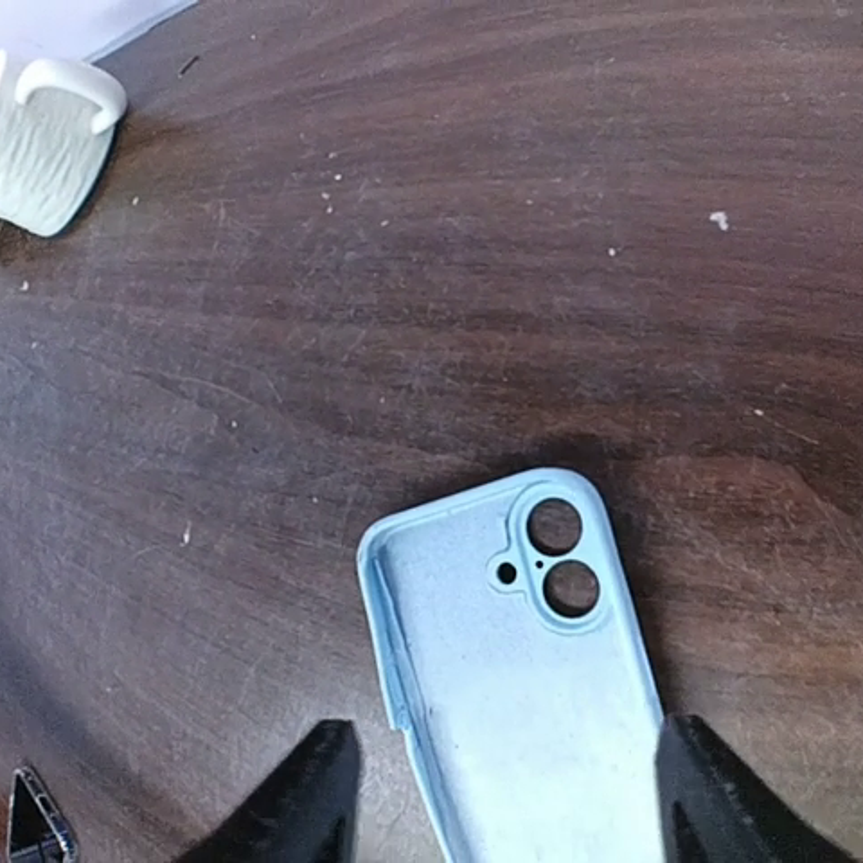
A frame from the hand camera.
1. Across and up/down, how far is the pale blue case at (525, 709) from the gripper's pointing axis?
Right 0.7 centimeters / down 4.8 centimeters.
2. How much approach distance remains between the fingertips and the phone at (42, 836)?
6.9 centimeters.
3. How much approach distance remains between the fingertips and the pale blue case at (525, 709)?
5.1 centimeters.
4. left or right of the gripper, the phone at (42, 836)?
Left.
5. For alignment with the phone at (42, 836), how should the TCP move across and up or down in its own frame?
Left 30.8 centimeters / down 27.3 centimeters.
